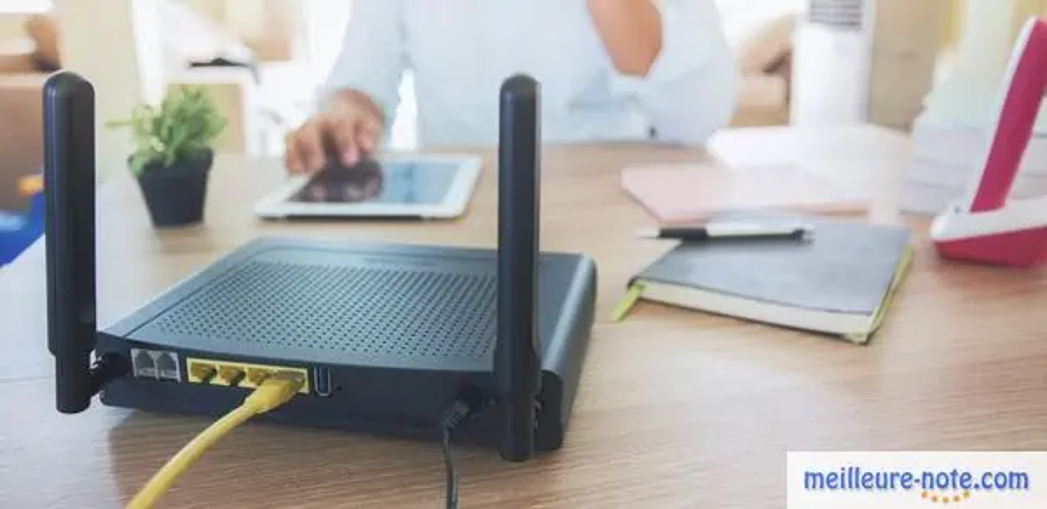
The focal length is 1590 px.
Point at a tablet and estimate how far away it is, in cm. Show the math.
Position in the image: (379, 189)
Edge pixels: (255, 206), (477, 178)
Apparent size = √((477 - 255)² + (206 - 178)²) = 224 px
True size ≈ 19.5 cm
Depth = focal length · true size / apparent size = 1590 · 19.5 / 224 = 138.4 cm
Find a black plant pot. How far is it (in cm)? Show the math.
Position in the image: (177, 190)
Edge pixels: (150, 218), (213, 154)
Apparent size = √((213 - 150)² + (218 - 154)²) = 90 px
True size ≈ 7.3 cm
Depth = focal length · true size / apparent size = 1590 · 7.3 / 90 = 129.0 cm
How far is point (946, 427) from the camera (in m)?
0.92
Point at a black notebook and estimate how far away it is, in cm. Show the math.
Position in the image: (787, 276)
Edge pixels: (634, 283), (906, 269)
Apparent size = √((906 - 634)² + (283 - 269)²) = 272 px
True size ≈ 18.8 cm
Depth = focal length · true size / apparent size = 1590 · 18.8 / 272 = 109.9 cm
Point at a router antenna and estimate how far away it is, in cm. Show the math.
Position in the image: (519, 267)
Edge pixels: (515, 459), (519, 75)
Apparent size = √((519 - 515)² + (459 - 75)²) = 384 px
True size ≈ 19.6 cm
Depth = focal length · true size / apparent size = 1590 · 19.6 / 384 = 81.2 cm
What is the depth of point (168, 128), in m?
1.28
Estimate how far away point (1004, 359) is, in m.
1.00
